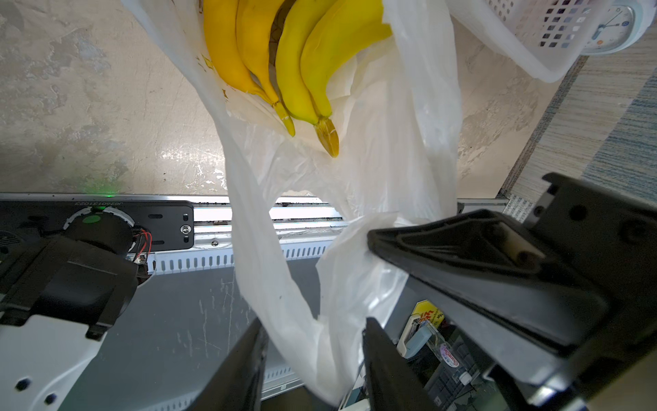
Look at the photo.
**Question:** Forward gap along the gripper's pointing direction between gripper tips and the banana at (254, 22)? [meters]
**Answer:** Around 0.20 m

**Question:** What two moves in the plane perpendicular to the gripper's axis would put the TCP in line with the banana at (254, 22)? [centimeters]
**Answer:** Left: 6 cm, then up: 13 cm

